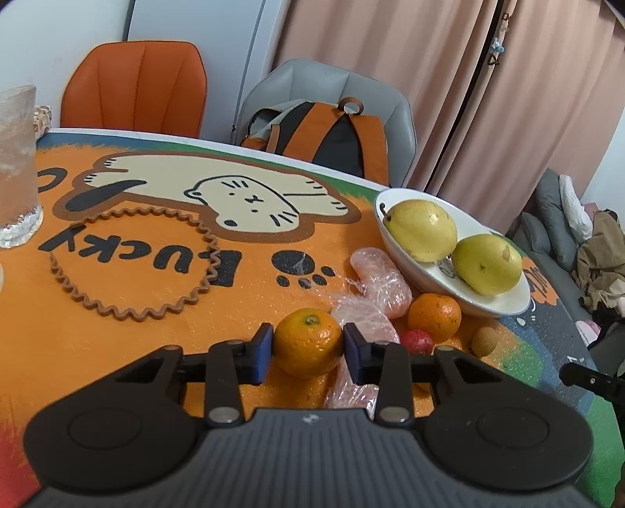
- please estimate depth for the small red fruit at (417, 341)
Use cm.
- It's about 18.1 cm away.
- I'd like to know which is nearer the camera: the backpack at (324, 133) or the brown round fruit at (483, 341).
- Looks like the brown round fruit.
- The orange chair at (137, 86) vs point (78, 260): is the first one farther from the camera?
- Yes
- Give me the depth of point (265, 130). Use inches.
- Approximately 24.5 in.
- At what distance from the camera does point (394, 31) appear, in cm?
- 101.9 cm, roughly.
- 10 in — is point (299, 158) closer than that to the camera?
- No
